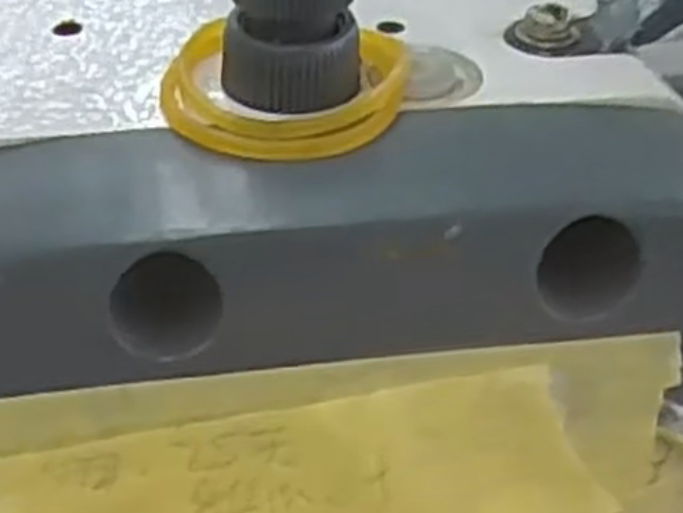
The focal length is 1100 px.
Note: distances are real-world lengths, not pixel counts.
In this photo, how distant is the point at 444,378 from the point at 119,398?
0.122 ft

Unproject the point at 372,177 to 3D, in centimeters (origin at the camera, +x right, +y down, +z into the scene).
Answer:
(0.4, -0.9, 12.7)

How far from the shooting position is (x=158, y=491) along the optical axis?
0.128 metres

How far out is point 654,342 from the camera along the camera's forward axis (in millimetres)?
132

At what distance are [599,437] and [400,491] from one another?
0.084 ft

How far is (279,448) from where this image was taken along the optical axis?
0.129m

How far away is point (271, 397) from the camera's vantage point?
0.125m

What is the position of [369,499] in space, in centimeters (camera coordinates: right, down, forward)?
(0.3, 2.9, 13.2)

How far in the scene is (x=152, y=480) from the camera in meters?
0.128

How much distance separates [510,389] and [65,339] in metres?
0.052

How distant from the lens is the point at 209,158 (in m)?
0.126

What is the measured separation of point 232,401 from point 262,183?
0.025 meters

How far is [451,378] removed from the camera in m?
0.128

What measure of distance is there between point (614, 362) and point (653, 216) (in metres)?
0.018

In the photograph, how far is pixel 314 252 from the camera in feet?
0.398

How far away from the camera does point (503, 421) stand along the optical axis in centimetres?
13.2

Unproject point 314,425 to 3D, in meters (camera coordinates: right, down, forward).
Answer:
(-0.003, 0.019, 0.127)
